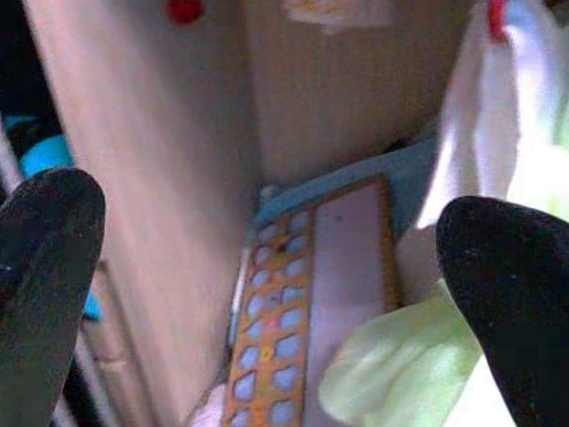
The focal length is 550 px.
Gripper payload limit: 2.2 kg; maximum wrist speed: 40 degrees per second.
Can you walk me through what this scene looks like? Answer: Two dark gripper fingers frame a view into a corner between pale, wood-like panels. A flat board with rows of rounded pale shapes leans inside, with soft whitish and pale green material to the right. Something bright blue shows past the panel on the left.
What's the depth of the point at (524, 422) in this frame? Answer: Looks like 8.5 cm.
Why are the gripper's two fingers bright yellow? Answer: They aren't yellow; they're black.
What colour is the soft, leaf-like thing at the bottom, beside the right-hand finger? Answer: Pale green.
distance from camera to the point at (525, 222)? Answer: Maybe 8.3 cm.
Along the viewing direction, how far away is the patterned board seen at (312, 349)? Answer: Roughly 59.3 cm.
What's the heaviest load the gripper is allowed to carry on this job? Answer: The gripper's payload limit is 2.2 kg.
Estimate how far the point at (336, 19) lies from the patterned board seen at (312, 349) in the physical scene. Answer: approx 33.9 cm
